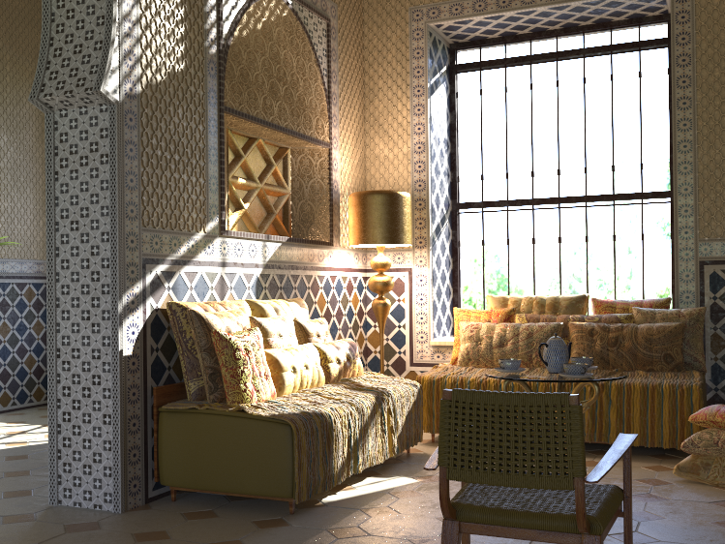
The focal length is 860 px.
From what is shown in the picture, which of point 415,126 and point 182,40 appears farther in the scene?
point 415,126

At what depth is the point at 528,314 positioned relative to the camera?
9.84m

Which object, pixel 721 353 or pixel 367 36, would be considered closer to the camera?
pixel 721 353

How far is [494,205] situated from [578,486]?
26.0ft

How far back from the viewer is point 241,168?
8.76 meters

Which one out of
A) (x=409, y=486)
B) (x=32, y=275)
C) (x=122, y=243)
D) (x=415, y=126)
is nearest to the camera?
(x=122, y=243)

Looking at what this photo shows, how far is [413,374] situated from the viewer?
1076cm

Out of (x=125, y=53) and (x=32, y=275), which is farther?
(x=32, y=275)

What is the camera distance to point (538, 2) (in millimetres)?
10238

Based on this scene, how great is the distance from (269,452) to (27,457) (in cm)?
362

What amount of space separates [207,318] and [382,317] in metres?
3.55

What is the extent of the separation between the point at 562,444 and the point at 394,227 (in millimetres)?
6214

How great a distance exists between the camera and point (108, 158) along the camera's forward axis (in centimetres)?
641

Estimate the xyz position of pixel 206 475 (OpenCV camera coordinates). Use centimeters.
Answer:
(-119, 156, 649)

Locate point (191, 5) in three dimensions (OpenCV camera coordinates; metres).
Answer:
(-1.49, -2.31, 7.41)

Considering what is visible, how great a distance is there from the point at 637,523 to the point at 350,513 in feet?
6.68

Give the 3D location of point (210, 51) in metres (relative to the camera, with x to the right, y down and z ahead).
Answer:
(-1.37, -1.98, 7.69)

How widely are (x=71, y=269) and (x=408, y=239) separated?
4.41 metres

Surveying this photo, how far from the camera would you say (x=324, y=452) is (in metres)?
6.60

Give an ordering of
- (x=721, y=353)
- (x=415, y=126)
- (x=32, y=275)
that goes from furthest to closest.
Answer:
(x=32, y=275), (x=415, y=126), (x=721, y=353)

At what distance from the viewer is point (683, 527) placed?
600 centimetres

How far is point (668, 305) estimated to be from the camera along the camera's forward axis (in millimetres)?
9550

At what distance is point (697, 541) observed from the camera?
18.6ft
